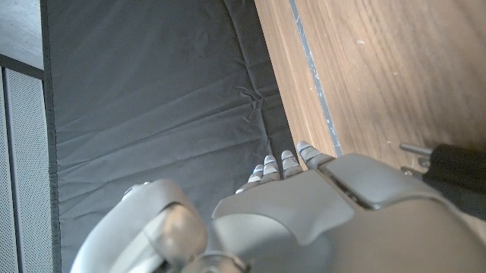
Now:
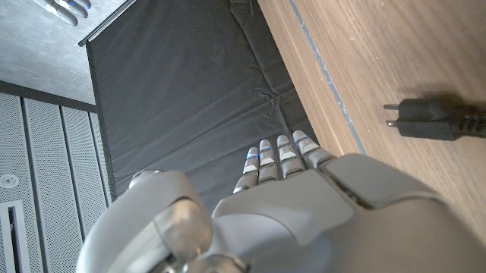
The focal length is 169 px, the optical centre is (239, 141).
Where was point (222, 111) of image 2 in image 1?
[197, 105]
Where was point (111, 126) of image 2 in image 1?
[61, 102]
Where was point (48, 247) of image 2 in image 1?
out of view
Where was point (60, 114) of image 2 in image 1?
[2, 78]
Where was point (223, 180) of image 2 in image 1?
[189, 184]
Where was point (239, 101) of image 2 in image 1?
[218, 98]
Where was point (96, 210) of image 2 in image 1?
[39, 197]
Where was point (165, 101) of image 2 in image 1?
[131, 84]
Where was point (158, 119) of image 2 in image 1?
[121, 103]
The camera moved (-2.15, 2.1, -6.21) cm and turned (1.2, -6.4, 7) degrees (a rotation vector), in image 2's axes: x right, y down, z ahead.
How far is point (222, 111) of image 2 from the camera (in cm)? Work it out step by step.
Same point in image 1: (197, 105)
Lens distortion: small
With the camera's turn undone = (197, 105) rotated by (-1.2, 6.4, -7) degrees = (213, 114)
Parallax in x = 213 - 222 = -9 px, too small to triangulate
Depth ≈ 62.4 cm
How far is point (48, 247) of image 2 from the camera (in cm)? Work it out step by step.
Same point in image 1: out of view, so can't triangulate
Depth ≈ 100.1 cm
